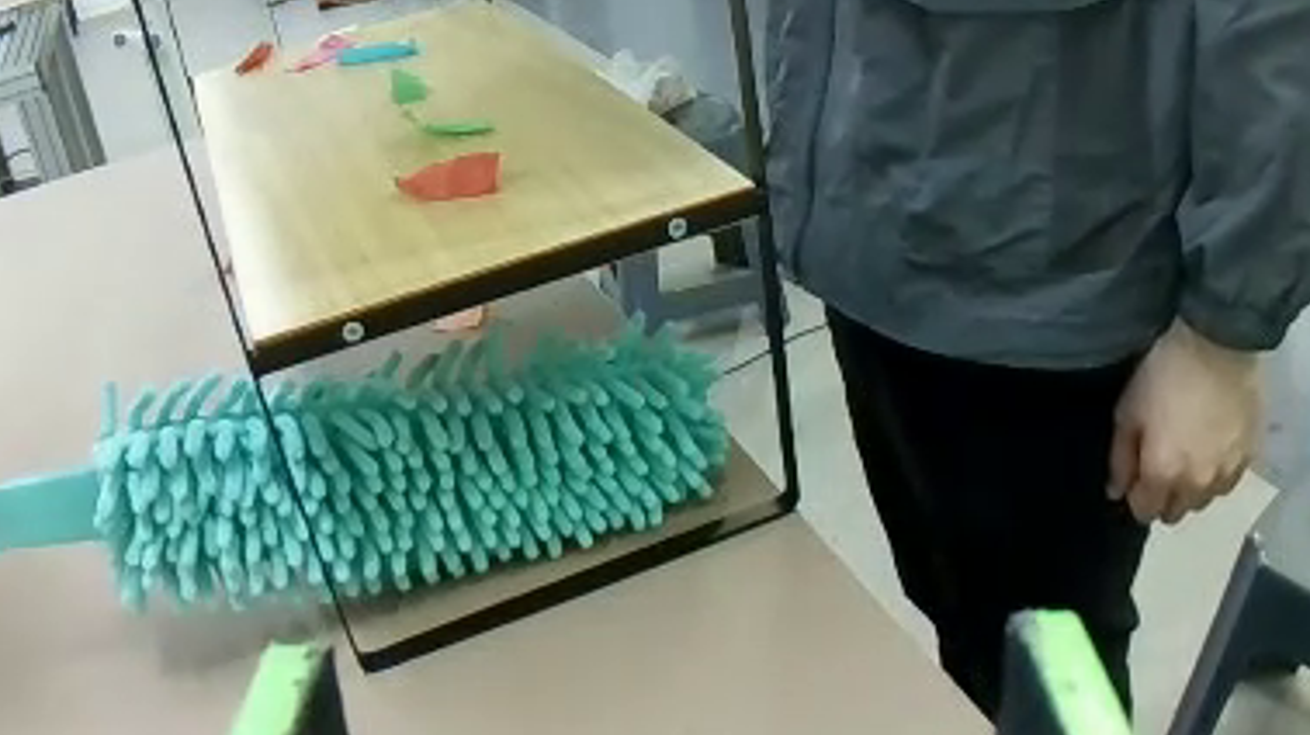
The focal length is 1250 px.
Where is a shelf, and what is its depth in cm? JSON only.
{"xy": [376, 251], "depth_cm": 48.1}
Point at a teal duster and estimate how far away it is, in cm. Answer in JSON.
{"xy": [410, 466], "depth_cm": 52.4}
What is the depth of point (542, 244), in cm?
46.2
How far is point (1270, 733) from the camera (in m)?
1.217
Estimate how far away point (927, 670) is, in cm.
45.8
